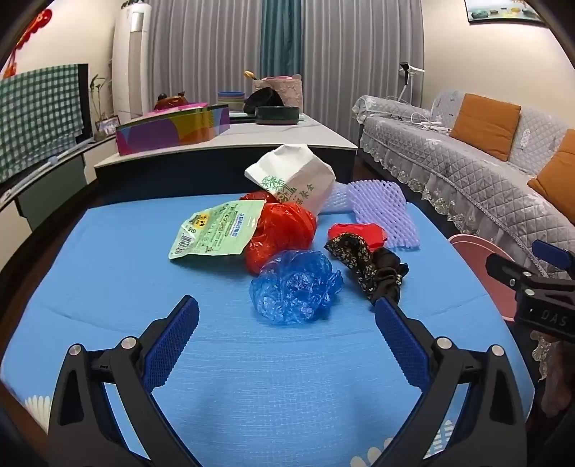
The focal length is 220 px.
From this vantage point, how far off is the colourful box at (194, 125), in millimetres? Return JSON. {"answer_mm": 373}
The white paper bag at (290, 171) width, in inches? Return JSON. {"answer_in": 4.5}
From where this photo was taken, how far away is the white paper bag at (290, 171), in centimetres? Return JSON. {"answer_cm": 29.6}
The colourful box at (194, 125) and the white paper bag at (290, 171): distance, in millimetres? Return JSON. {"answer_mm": 241}
